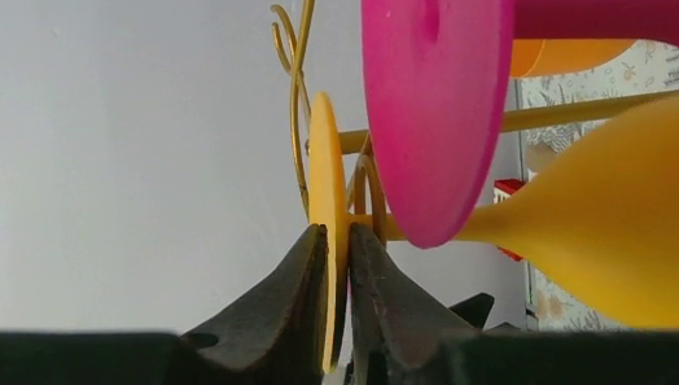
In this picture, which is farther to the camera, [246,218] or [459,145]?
[246,218]

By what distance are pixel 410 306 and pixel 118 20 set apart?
72.9cm

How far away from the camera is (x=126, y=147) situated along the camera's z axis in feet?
2.382

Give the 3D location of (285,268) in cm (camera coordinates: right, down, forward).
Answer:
(-1.1, 1.5, 11.1)

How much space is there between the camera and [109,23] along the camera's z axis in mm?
711

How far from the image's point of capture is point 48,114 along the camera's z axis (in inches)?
27.81

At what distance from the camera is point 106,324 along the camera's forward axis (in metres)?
0.739

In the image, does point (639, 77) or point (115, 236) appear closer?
point (639, 77)

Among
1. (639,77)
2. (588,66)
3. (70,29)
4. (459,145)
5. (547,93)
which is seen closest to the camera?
(459,145)

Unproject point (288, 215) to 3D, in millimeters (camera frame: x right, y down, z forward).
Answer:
(-70, 31, 769)

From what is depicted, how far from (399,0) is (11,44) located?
2.434 ft

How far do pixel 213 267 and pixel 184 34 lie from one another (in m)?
0.312

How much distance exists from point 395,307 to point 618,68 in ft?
1.734

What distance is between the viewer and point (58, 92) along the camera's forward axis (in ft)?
2.318

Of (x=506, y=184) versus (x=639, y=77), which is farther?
(x=506, y=184)

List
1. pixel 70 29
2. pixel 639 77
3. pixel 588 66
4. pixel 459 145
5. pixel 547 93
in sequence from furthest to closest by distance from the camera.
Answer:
1. pixel 70 29
2. pixel 547 93
3. pixel 639 77
4. pixel 588 66
5. pixel 459 145

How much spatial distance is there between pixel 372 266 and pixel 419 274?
2.328 ft

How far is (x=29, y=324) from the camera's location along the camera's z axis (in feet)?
2.370

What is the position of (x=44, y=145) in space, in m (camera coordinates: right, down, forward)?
(-0.375, -0.060, 0.709)

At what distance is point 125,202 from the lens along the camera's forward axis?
2.398ft

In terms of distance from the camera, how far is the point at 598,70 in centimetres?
55.9

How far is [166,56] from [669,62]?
0.573 m

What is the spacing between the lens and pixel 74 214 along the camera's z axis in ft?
2.367
